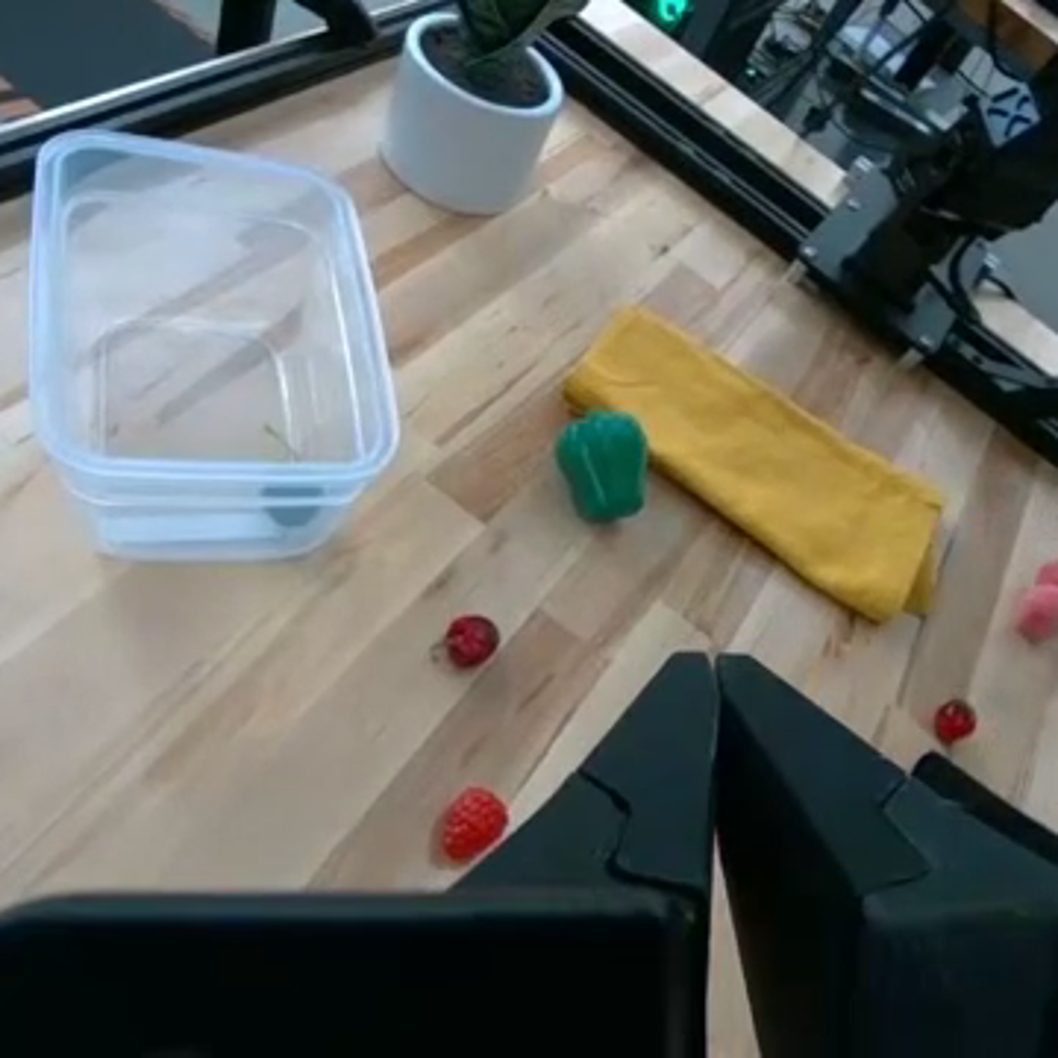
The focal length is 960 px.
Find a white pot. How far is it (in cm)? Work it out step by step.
Pixel: (462, 145)
Opposite edges: (394, 90), (543, 147)
Size in the image = sqrt((543 - 394)^2 + (147 - 90)^2) = 160 px
Real size ≈ 9.0 cm
Depth = focal length * real size / size in the image = 960 * 9.0 / 160 = 54.0 cm
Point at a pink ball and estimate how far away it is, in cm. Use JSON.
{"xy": [1041, 618], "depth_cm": 58.7}
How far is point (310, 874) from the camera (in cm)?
34.5
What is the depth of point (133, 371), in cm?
42.7
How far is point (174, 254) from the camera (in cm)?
45.0
